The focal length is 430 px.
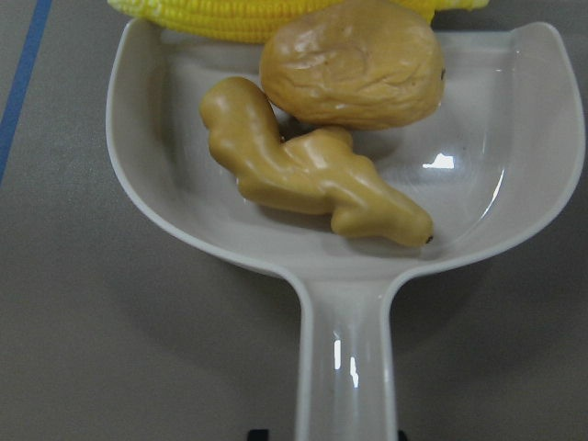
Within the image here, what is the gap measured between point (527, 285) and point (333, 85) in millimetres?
136

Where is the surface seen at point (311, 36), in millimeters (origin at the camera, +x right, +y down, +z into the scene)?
(8, -82, 188)

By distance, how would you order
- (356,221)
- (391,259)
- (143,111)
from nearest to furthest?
(356,221) → (391,259) → (143,111)

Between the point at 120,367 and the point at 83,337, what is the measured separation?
0.025 metres

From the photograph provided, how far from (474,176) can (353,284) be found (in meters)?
0.105

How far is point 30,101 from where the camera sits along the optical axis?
10.06 inches

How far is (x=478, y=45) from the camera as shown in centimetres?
24.6

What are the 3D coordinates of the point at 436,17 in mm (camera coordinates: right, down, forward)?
(87, -125, 261)

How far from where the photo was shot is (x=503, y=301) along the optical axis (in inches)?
8.23

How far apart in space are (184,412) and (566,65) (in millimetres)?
250

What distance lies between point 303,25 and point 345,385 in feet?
0.496

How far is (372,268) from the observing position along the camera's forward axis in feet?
0.664

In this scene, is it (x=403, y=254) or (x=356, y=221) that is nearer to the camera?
(x=356, y=221)

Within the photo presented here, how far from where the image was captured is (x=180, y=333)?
21.1cm

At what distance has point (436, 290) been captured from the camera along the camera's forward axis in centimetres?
21.2

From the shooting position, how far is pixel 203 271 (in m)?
0.220

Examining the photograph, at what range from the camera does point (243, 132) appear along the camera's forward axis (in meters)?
0.194

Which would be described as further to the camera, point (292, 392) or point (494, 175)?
point (494, 175)

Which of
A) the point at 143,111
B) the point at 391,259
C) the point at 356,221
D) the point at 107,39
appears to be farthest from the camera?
the point at 107,39

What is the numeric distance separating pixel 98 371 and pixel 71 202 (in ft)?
0.302

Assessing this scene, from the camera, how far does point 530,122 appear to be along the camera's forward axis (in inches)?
8.70

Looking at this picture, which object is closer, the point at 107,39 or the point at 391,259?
the point at 391,259

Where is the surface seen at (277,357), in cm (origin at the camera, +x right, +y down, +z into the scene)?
(-0.8, 6.5, 20.6)
